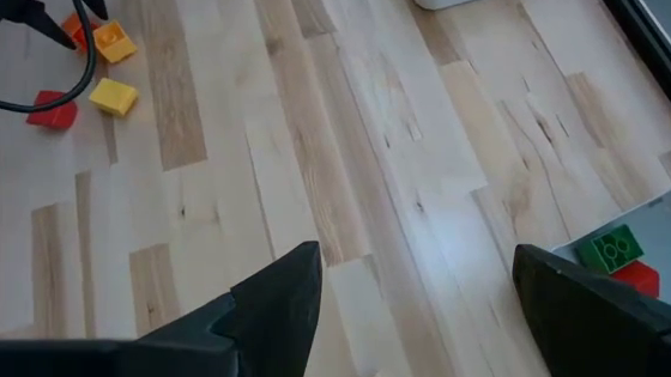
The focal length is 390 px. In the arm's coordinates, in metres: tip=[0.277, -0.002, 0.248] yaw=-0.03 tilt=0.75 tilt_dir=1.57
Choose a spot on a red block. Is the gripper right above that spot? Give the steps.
Red block: at (635, 274)
Spot straight below the gripper: (403, 323)
Offset right in the picture ≈ 0.205 m
Offset up in the picture ≈ 0.040 m
Picture right, in the arm's axes = (cos(yaw), sin(yaw)) = (cos(-0.03), sin(-0.03)) = (1.000, -0.030)
Picture up, in the arm's axes = (-sin(yaw), cos(yaw)) = (0.030, 1.000)
Move = offset right * picture right + offset up * picture up = 0.205 * (1.000, -0.030) + 0.040 * (0.030, 1.000) = (0.206, 0.034) m
Target = tip + move = (0.277, -0.002) + (0.206, 0.034) = (0.483, 0.032) m
Distance to move = sqrt(0.206^2 + 0.034^2) = 0.209 m
Lined up (within 0.02 m)? 0.209 >= 0.02, so no
